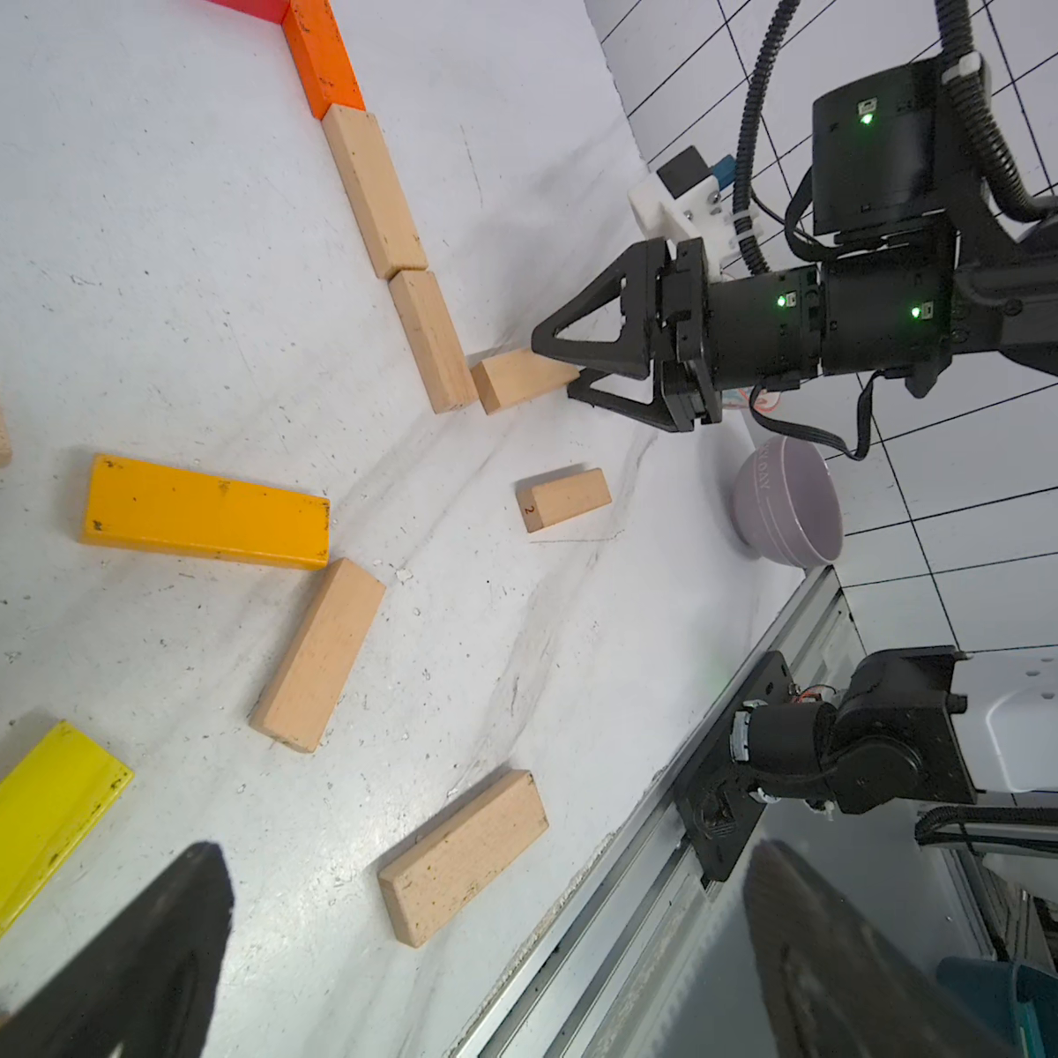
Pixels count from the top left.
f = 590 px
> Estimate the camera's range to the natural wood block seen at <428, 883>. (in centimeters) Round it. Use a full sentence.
The natural wood block seen at <428, 883> is at a depth of 25 cm.
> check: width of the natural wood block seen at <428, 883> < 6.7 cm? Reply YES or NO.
YES
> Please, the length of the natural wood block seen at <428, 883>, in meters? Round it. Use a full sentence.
Based on the photo, the length of the natural wood block seen at <428, 883> is estimated at 0.09 m.
